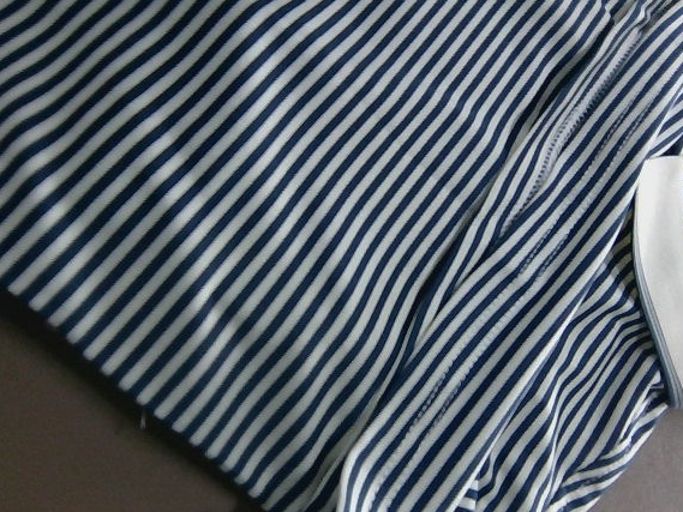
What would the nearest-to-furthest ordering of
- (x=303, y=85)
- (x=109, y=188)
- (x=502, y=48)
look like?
(x=109, y=188)
(x=303, y=85)
(x=502, y=48)

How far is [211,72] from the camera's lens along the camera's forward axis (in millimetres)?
176

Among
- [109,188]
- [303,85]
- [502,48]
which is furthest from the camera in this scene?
[502,48]

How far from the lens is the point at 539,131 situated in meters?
0.220

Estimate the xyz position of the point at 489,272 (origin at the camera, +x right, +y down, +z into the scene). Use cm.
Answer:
(5.4, 0.6, 20.3)

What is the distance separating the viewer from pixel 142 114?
168mm

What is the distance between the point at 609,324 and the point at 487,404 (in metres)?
0.070

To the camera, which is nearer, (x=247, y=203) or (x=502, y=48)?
(x=247, y=203)

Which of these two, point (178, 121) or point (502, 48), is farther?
point (502, 48)

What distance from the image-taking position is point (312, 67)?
18.9cm

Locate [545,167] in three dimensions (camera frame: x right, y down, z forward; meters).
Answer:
(0.082, -0.036, 0.220)

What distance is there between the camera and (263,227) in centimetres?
17.6

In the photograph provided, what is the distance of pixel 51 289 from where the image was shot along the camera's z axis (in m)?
0.154

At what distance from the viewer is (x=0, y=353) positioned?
0.152 metres

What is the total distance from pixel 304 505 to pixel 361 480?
1.9cm

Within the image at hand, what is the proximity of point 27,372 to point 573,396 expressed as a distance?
188mm

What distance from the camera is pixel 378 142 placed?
0.644ft

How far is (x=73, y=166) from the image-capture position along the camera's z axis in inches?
6.27

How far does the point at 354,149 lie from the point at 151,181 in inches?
2.68

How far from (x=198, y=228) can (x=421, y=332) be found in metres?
0.082

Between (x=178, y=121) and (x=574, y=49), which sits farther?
(x=574, y=49)

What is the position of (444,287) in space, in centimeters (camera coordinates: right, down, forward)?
(3.7, 1.1, 19.8)

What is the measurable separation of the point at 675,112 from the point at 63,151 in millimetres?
243
